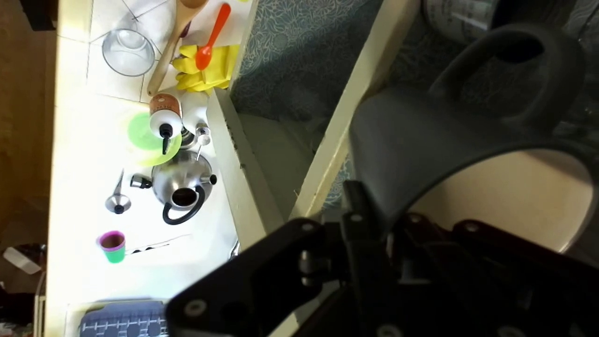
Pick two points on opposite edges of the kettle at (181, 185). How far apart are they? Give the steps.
Physical size ≈ 18.3 cm
Edge pixels: (158, 199), (211, 170)
Size in the image = √((211 - 158)² + (199 - 170)²) = 60 px
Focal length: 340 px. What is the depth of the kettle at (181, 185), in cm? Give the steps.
Distance = focal length · physical size / size in the image = 340 · 18.3 / 60 = 103.7 cm
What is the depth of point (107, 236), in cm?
116.3
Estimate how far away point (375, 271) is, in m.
0.09
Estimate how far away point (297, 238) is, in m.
0.11
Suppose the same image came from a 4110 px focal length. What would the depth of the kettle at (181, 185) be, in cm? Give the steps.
Distance = focal length · physical size / size in the image = 4110 · 18.3 / 60 = 1253.5 cm
